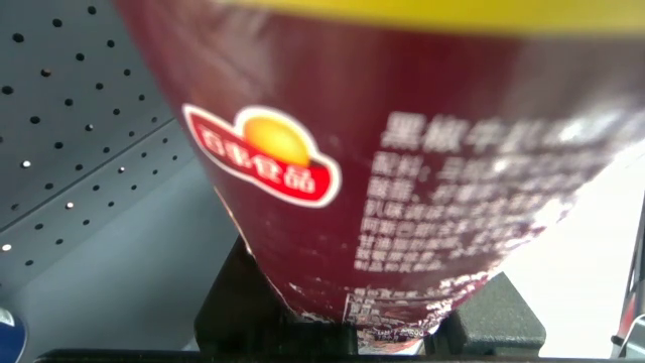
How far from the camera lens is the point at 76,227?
0.927ft

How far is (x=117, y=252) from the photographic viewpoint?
32.4 centimetres

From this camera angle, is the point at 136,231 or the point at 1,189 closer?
the point at 1,189

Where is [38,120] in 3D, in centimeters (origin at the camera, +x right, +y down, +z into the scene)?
(-20.3, -4.7, 23.3)

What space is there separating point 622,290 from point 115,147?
57.7cm

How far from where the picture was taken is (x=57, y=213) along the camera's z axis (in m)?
0.266

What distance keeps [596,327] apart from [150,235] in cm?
51.8

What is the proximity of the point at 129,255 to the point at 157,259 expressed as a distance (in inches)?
1.40

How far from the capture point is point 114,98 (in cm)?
26.3

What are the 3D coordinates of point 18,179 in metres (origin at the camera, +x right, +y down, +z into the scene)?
(-0.220, -0.004, 0.236)

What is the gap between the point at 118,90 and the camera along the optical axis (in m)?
0.263

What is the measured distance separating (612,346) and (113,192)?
1.838 feet

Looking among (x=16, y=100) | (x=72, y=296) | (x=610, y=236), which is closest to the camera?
(x=16, y=100)

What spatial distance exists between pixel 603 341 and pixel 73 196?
571 mm

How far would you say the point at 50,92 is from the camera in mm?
229

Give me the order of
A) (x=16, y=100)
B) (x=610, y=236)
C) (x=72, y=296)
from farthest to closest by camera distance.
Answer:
1. (x=610, y=236)
2. (x=72, y=296)
3. (x=16, y=100)

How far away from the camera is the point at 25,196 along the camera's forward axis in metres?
0.244

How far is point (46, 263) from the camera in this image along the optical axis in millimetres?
276

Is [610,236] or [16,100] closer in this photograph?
[16,100]

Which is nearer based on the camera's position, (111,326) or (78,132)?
(78,132)

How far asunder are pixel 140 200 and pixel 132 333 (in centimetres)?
17.6

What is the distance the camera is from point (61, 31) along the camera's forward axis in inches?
8.64

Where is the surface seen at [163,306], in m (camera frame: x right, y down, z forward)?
(-0.196, 0.148, 0.404)
